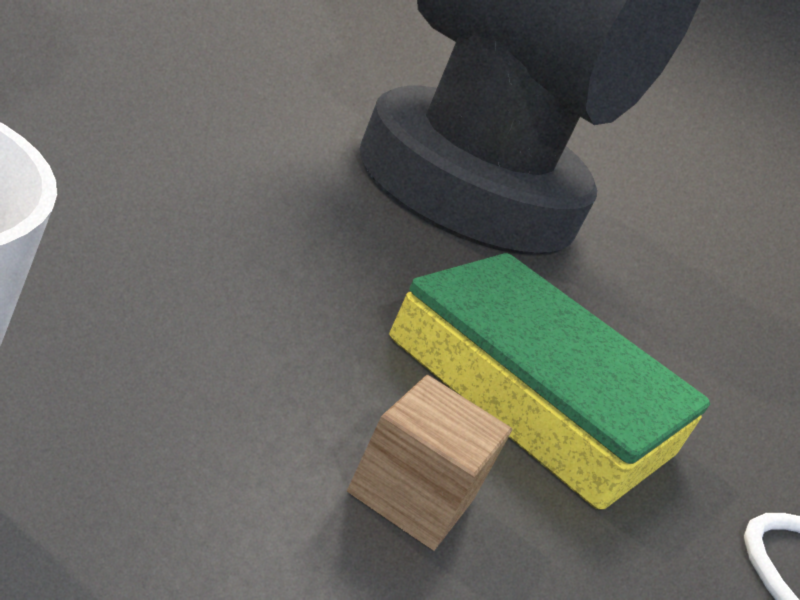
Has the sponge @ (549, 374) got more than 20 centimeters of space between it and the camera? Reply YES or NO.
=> YES
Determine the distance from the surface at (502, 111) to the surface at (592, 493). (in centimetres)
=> Taking depth into account, the surface at (502, 111) and the surface at (592, 493) are 22.0 centimeters apart.
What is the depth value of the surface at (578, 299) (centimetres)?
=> The picture puts the surface at (578, 299) at a depth of 49.8 centimeters.
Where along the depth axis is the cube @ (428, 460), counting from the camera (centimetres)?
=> The picture puts the cube @ (428, 460) at a depth of 29.6 centimeters.
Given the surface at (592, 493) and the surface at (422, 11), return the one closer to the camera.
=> Comparing the surface at (592, 493) and the surface at (422, 11), the smaller distance from the camera belongs to the surface at (592, 493).
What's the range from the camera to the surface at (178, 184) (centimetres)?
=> From the viewpoint of this photo, the surface at (178, 184) is 44.4 centimeters away.
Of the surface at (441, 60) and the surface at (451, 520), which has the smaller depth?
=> Comparing the surface at (441, 60) with the surface at (451, 520), the nearer to the camera is the surface at (451, 520).
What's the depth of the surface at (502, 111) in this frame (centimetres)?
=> The depth of the surface at (502, 111) is 49.8 centimeters.
